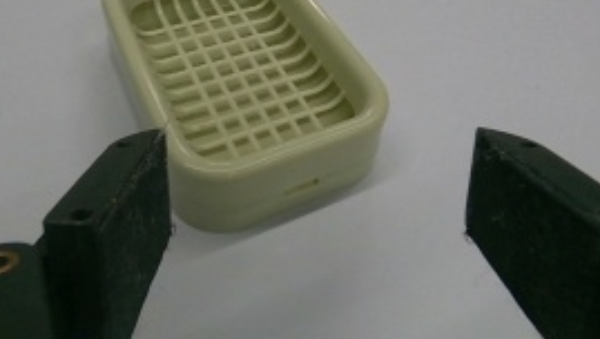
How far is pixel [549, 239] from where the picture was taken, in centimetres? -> 8.2 cm or so.
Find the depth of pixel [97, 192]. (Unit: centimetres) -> That's 7.6 cm.
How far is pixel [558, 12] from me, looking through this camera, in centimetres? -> Maybe 27.8 cm.
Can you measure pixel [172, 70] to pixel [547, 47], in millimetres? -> It's about 194 mm.
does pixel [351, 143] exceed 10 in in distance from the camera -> no
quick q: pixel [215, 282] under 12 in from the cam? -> yes
